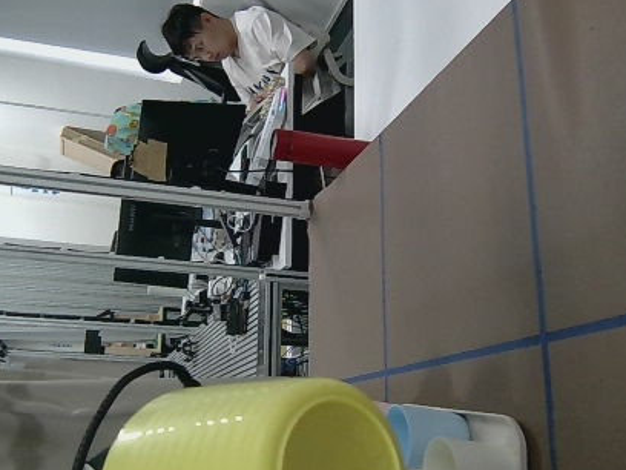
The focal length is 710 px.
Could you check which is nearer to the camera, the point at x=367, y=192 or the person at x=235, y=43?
The point at x=367, y=192

